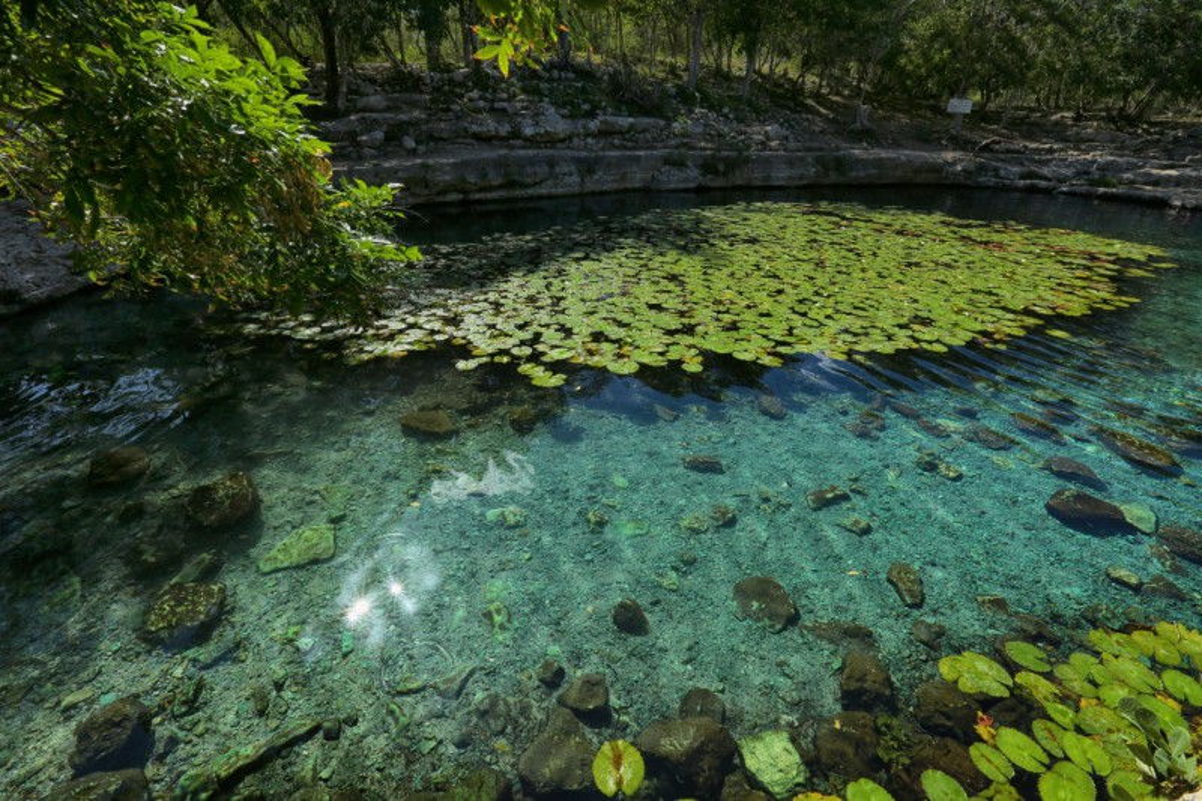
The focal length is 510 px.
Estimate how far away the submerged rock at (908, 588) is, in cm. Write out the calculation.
Endpoints: (892, 563), (922, 606)
Physical size ≈ 32.2 cm
Size in pixels = √((922 - 892)² + (606 - 563)²) = 52 px
Distance from the camera = focal length · physical size / size in pixels = 510 · 32.2 / 52 = 315.8 cm
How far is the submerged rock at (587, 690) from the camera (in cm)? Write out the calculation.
Endpoints: (558, 698), (609, 698)
Physical size ≈ 24.9 cm
Size in pixels = 609 - 558 = 51 px
Distance from the camera = focal length · physical size / size in pixels = 510 · 24.9 / 51 = 249.0 cm
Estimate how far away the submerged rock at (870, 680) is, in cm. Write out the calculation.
Endpoints: (867, 651), (868, 711)
Physical size ≈ 30.2 cm
Size in pixels = √((868 - 867)² + (711 - 651)²) = 60 px
Distance from the camera = focal length · physical size / size in pixels = 510 · 30.2 / 60 = 256.7 cm
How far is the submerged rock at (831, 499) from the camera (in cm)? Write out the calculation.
Endpoints: (807, 503), (848, 490)
Physical size ≈ 31.8 cm
Size in pixels = √((848 - 807)² + (503 - 490)²) = 43 px
Distance from the camera = focal length · physical size / size in pixels = 510 · 31.8 / 43 = 377.2 cm
